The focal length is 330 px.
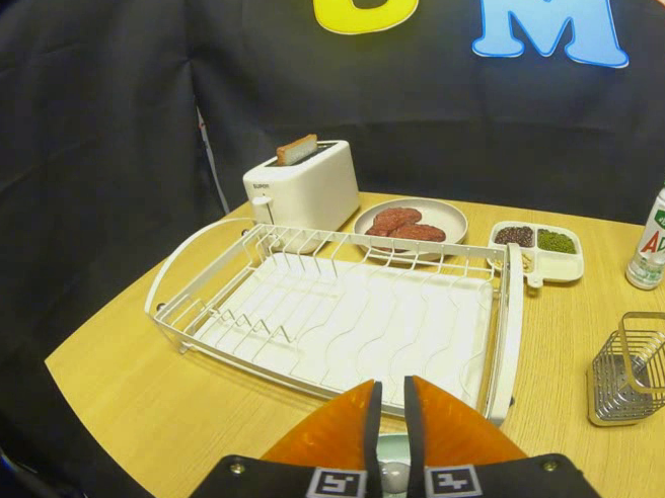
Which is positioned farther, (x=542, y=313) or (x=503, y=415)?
(x=542, y=313)

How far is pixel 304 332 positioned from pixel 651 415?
412 mm

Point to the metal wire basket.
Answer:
(640, 369)

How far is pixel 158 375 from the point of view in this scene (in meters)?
0.370

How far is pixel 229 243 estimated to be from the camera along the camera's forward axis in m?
0.670

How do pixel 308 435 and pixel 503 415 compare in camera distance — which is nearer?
pixel 308 435

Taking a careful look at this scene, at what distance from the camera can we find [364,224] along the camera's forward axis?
588mm

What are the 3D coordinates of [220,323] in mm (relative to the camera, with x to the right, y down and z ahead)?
(-158, 115, 431)

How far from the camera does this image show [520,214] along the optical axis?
0.570 metres

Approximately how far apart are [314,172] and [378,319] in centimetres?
27.9

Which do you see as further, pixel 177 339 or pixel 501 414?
pixel 177 339

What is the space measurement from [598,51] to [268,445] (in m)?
0.904

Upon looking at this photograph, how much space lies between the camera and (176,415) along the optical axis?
30.7 cm

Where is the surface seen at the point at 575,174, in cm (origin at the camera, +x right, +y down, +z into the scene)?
(52.1, -19.4, 56.8)

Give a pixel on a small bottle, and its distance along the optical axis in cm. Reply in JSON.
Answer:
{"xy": [660, 233], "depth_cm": 27.2}

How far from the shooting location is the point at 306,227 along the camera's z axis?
20.55 inches

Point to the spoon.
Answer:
(396, 478)

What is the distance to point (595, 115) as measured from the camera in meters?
0.472

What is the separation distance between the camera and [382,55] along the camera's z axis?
0.613 metres

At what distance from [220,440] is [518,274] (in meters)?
0.342

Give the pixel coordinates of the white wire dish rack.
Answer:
(338, 319)

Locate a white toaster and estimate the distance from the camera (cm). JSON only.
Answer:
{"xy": [304, 183], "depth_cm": 49.5}

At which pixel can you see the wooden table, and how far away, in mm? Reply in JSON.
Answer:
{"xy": [165, 400], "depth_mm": 329}
